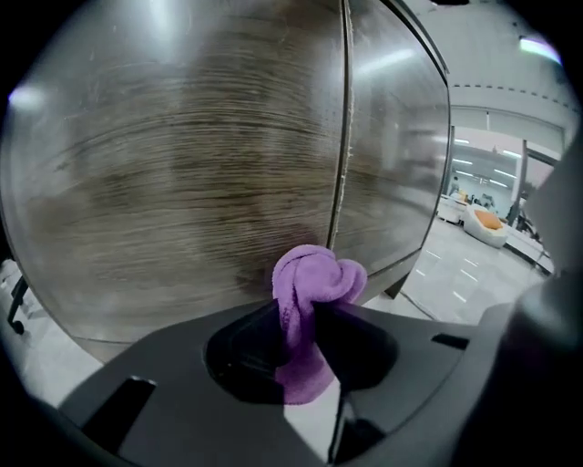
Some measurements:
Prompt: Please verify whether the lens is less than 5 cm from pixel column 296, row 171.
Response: no

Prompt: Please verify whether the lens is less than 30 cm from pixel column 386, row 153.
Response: yes

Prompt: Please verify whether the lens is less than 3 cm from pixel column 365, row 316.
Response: no

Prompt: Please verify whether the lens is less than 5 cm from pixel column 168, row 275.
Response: no

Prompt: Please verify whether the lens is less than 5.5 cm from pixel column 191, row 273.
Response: no

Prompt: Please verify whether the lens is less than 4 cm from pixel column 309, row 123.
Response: no

